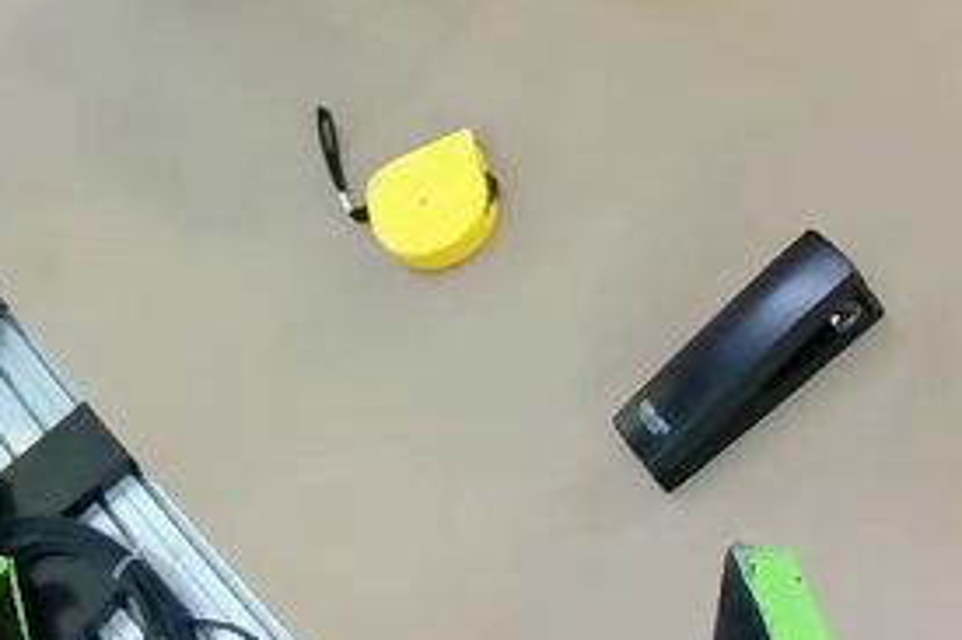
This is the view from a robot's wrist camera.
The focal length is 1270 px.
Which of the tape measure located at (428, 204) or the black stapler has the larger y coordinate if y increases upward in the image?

the tape measure

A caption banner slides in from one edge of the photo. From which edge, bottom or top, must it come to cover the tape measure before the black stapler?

top

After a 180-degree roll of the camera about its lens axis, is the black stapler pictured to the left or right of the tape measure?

left

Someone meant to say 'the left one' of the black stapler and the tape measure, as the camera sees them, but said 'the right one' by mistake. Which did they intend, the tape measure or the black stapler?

the tape measure

